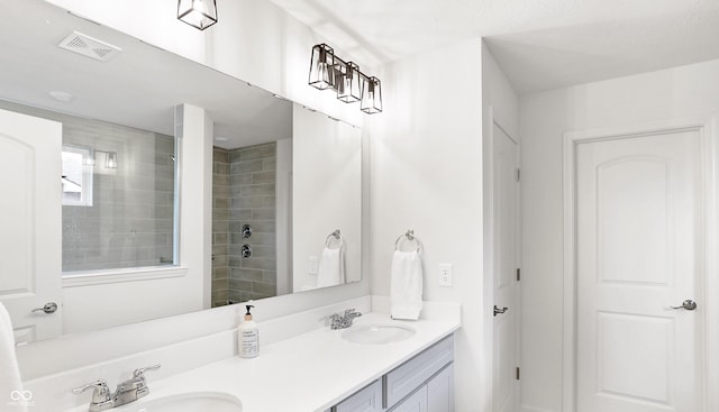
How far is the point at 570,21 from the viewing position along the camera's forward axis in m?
1.97

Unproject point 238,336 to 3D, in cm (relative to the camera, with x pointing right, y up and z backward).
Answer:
(-47, -51, -156)

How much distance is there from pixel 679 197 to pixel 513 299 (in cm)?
123

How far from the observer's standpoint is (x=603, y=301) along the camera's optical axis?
2.78 meters

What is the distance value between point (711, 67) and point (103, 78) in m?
3.23

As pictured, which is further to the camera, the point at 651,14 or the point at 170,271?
the point at 651,14

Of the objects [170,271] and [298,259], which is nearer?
[170,271]

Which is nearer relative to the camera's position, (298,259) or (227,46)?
(227,46)

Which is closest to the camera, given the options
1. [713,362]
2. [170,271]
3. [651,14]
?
[170,271]

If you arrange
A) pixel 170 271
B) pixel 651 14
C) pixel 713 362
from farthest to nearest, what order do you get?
pixel 713 362 → pixel 651 14 → pixel 170 271

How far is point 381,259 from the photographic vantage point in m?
2.45

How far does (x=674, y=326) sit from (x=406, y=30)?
8.20 ft

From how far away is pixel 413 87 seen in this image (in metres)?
2.37

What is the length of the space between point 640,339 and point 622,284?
0.37 meters

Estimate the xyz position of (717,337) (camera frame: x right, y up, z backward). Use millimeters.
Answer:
(2148, -789, -2393)

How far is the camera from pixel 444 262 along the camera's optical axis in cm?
223

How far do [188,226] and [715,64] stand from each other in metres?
3.12

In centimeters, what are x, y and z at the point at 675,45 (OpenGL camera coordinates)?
(177, 90, -223)

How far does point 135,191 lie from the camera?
1.29m

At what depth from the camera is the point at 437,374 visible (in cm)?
194

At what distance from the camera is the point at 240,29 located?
1642mm

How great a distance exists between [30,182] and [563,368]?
3161mm

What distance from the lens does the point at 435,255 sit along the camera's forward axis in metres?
2.26
